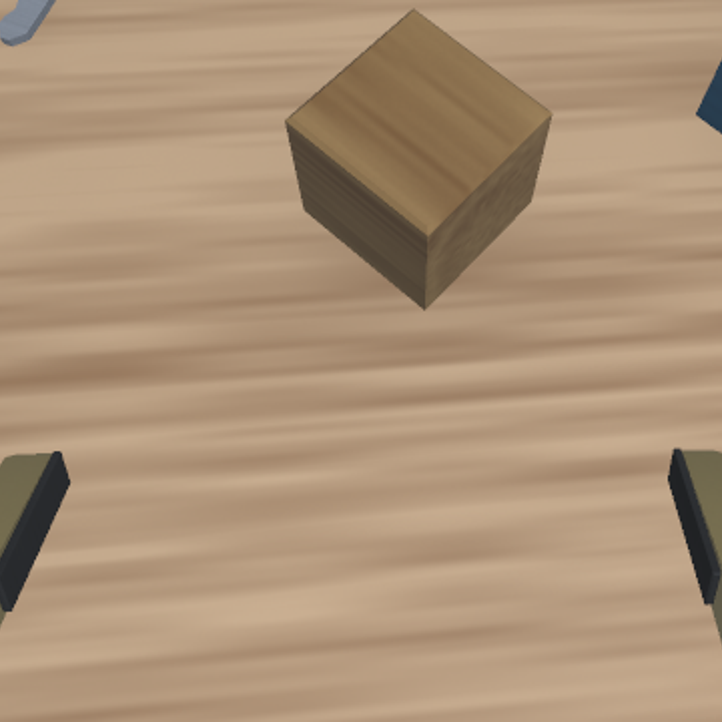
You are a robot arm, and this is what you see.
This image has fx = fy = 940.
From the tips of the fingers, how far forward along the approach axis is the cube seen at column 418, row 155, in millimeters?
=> 40
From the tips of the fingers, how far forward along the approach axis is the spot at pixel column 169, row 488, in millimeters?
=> 17
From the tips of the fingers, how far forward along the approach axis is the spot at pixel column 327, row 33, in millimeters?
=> 102
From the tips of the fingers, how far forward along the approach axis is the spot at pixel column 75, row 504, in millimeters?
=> 14
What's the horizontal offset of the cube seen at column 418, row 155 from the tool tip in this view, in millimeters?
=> 8 to the right
